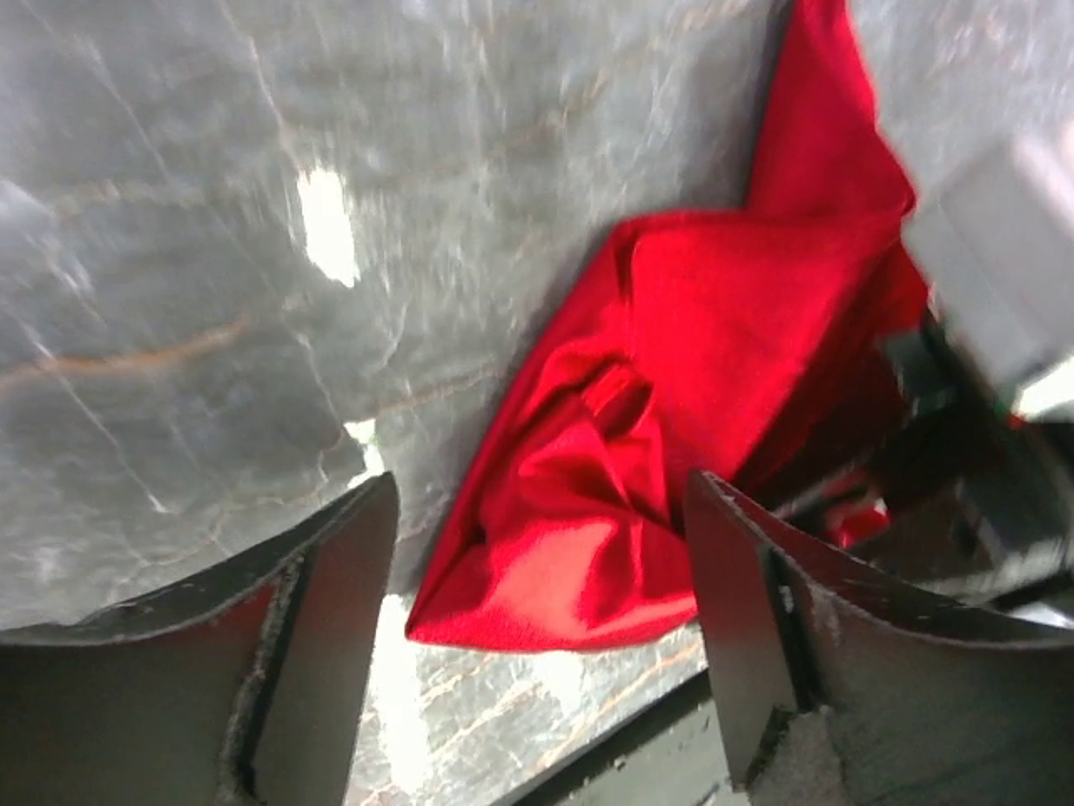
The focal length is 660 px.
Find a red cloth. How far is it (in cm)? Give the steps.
Location: (714, 340)
Edge pixels: (494, 649), (891, 155)
Apparent span = √((891 − 494)² + (649 − 155)²) = 634 px
True span ≈ 17.3 cm
Depth = focal length × true span ÷ apparent span = 660 × 17.3 ÷ 634 = 18.0 cm
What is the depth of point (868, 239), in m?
0.179
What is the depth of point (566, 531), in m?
0.168
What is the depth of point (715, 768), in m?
0.325
